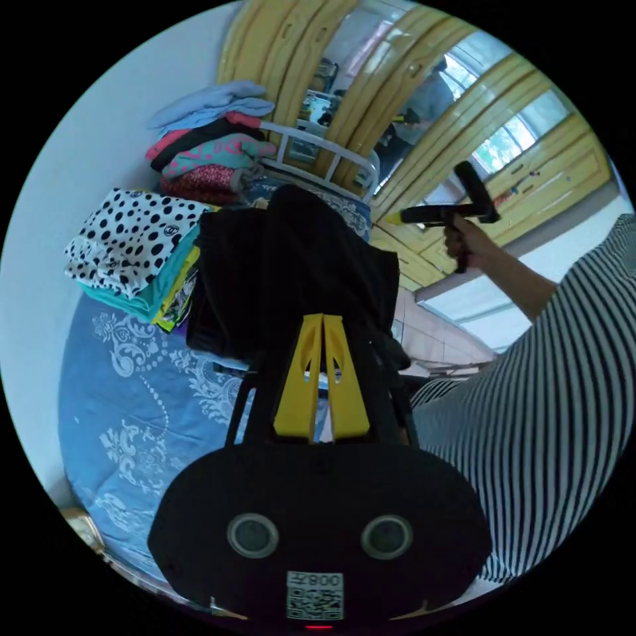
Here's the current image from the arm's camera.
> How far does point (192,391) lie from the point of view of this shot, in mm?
Its depth is about 855 millimeters.
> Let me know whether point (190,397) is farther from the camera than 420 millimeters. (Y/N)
Y
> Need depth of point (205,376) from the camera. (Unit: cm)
The depth is 90.2 centimeters.
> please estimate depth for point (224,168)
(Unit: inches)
Roughly 29.9 inches.
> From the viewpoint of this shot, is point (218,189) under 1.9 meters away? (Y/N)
Y
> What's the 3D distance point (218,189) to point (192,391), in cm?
Approximately 118.1 centimeters.
